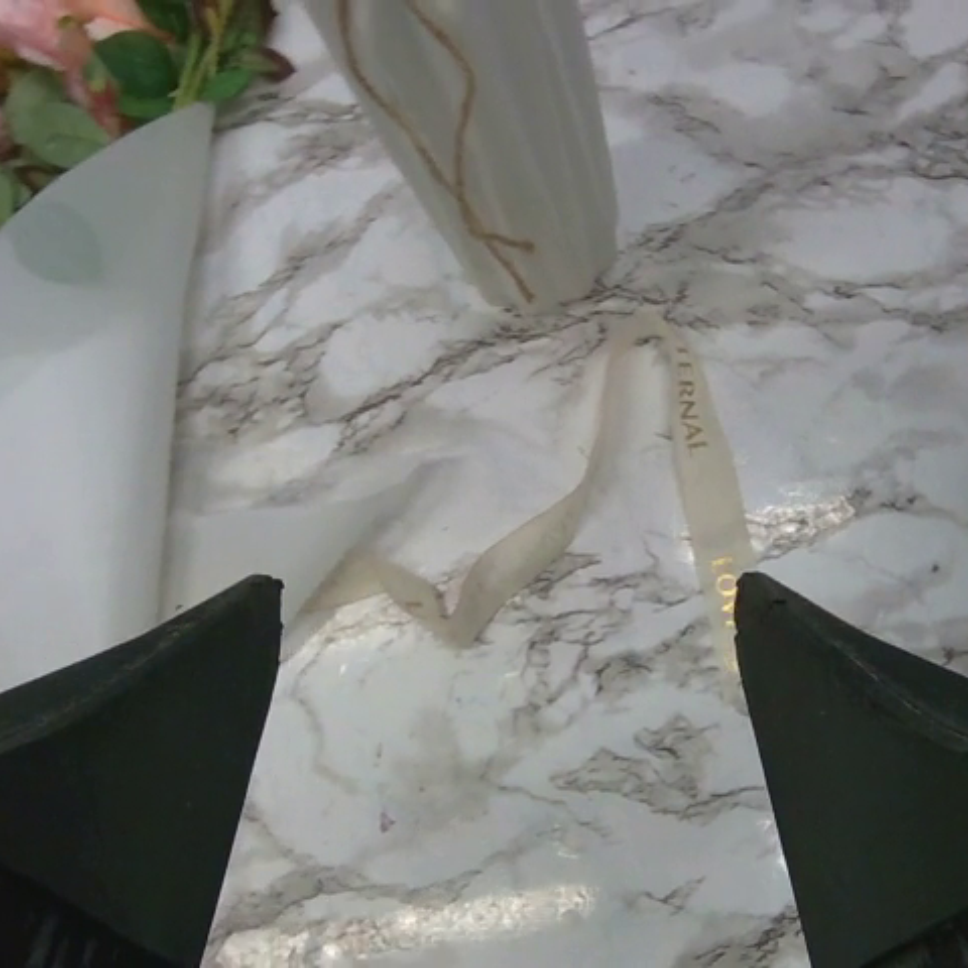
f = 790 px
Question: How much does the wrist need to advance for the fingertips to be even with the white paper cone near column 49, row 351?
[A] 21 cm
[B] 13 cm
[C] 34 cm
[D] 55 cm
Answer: [A]

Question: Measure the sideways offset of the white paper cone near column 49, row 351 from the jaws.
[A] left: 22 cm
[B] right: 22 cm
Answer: [A]

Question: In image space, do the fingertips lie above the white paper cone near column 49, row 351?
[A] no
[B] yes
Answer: [A]

